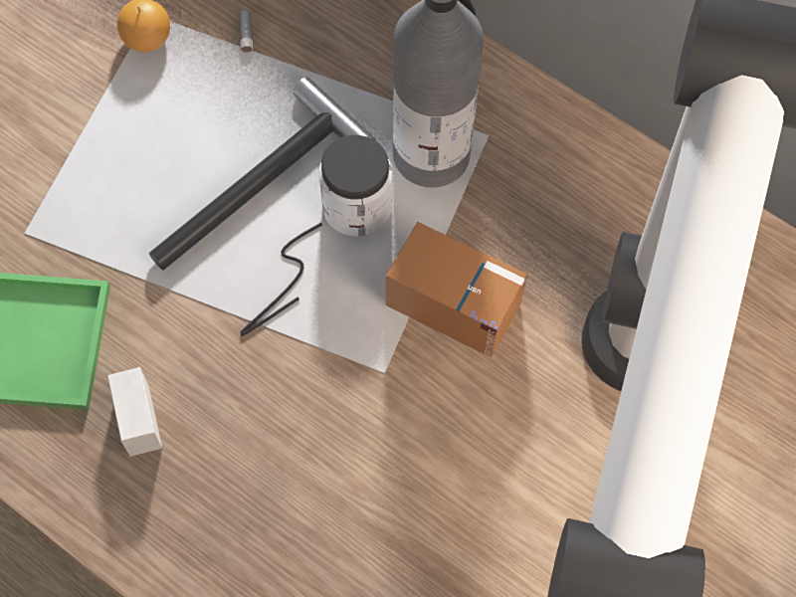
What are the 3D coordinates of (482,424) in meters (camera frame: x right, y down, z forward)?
(0.088, 0.132, 1.447)

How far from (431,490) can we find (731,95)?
1.859 feet

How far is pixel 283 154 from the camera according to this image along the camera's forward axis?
5.052 ft

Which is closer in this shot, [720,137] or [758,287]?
[720,137]

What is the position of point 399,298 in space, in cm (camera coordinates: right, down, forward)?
(0.2, 0.1, 146.0)

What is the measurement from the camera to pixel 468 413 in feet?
4.761

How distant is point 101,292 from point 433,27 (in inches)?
18.33

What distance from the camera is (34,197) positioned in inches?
60.89

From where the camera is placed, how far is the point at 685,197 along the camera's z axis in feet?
3.348

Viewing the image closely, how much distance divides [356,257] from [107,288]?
27.1 cm

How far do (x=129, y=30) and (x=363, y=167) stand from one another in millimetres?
342

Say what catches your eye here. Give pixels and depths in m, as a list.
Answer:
- jar (355, 185): 1.440 m

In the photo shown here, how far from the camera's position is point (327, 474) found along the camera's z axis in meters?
1.424

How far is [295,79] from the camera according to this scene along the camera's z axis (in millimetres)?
1608

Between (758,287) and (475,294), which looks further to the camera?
(758,287)

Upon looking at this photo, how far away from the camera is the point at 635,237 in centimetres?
132.8

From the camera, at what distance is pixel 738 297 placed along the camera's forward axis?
1010mm

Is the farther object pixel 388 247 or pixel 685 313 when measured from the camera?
pixel 388 247
